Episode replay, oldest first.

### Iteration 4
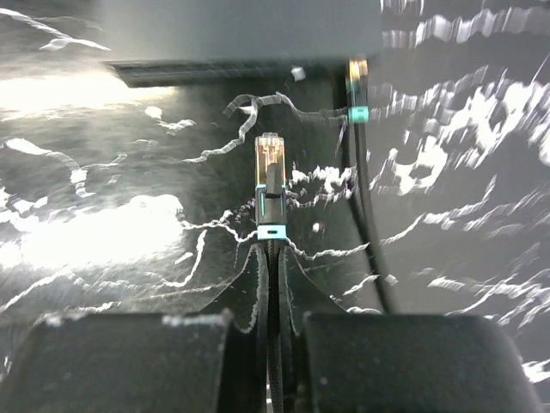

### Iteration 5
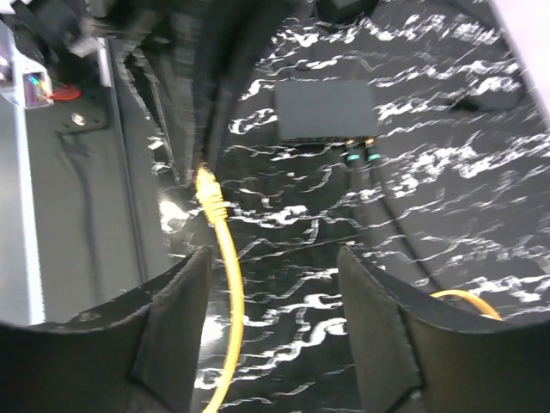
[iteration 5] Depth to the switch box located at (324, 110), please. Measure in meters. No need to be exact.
0.52 m

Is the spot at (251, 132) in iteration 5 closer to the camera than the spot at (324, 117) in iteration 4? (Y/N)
N

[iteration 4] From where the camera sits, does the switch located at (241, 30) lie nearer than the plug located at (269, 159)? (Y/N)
N

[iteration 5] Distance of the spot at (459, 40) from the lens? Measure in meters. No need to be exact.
0.63 m

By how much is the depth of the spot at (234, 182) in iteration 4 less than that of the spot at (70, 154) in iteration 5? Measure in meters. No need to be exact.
0.26 m

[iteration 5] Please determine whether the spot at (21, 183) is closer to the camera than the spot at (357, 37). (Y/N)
Y

